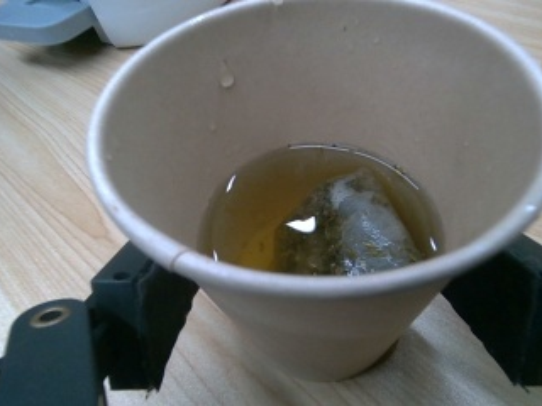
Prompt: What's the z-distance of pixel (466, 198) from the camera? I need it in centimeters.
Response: 7

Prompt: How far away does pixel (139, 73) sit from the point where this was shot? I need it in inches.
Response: 3

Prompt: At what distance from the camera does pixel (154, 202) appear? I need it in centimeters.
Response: 6

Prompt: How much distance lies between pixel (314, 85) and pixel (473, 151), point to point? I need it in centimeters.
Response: 4

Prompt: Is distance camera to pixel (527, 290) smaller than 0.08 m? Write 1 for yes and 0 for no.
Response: 1

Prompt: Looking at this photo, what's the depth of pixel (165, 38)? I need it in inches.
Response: 3

